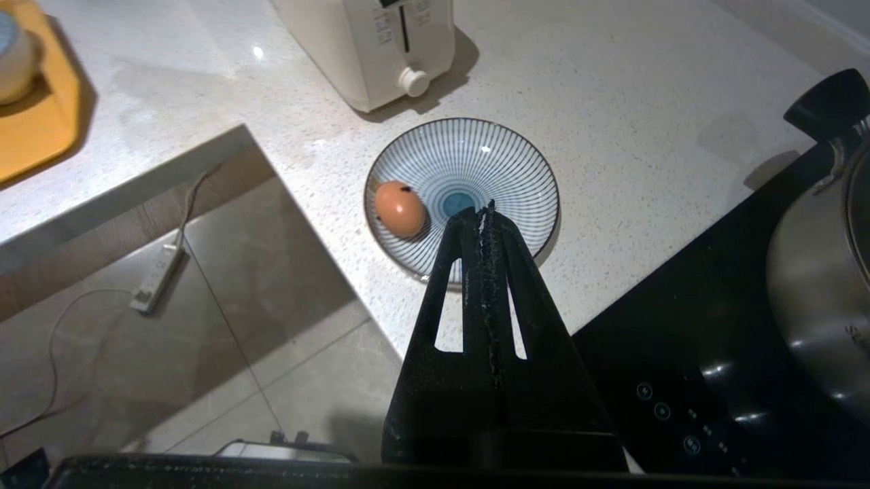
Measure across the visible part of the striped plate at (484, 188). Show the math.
Physical size ~ 17.9 cm
Edges: (366, 215), (551, 173)
Apparent size = sqrt((551 - 366)**2 + (215 - 173)**2) = 190 px
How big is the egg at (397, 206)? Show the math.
Physical size ~ 5.5 cm
Edges: (380, 184), (417, 232)
Apparent size = sqrt((417 - 380)**2 + (232 - 184)**2) = 61 px
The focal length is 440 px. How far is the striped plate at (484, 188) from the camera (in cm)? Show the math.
Depth = focal length * physical size / apparent size = 440 * 17.9 / 190 = 41.5 cm
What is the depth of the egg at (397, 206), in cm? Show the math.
Depth = focal length * physical size / apparent size = 440 * 5.5 / 61 = 39.7 cm
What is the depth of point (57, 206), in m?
0.45
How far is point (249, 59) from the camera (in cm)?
53.4
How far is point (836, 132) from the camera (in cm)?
33.0
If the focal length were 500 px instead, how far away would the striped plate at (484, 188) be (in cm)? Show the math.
Depth = focal length * physical size / apparent size = 500 * 17.9 / 190 = 47.1 cm
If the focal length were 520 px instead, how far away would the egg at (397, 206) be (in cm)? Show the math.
Depth = focal length * physical size / apparent size = 520 * 5.5 / 61 = 46.9 cm
